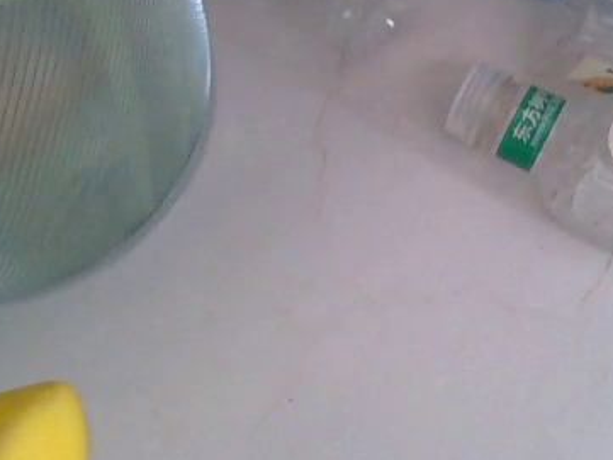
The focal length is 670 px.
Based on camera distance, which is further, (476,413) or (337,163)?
(337,163)

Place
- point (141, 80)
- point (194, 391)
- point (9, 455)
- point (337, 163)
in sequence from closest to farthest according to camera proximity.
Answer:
1. point (9, 455)
2. point (141, 80)
3. point (194, 391)
4. point (337, 163)

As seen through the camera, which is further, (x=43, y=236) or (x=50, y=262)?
(x=50, y=262)

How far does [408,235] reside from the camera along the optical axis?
333mm

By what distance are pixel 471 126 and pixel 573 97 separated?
54 millimetres

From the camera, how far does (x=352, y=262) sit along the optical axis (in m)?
0.330

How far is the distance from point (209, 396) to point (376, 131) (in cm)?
15.2

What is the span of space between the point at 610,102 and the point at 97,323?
262mm

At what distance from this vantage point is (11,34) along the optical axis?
0.161 m

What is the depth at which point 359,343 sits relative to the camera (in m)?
0.320

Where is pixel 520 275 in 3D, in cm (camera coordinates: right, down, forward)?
(10.6, 2.3, 32.6)

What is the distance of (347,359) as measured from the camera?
319 millimetres

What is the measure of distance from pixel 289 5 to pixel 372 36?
51 mm

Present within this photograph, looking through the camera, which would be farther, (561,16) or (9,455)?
(561,16)

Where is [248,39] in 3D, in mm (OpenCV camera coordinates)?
(-31, -104, 362)

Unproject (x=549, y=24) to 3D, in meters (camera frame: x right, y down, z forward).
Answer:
(0.139, -0.117, 0.361)

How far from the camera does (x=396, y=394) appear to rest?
314 mm

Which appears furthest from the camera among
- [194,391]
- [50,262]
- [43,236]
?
[194,391]

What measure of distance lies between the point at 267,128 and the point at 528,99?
0.134m

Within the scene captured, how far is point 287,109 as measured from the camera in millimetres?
351

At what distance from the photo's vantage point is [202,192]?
0.341 metres

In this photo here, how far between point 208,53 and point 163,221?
8.5 cm

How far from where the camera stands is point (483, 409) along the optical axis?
311 mm
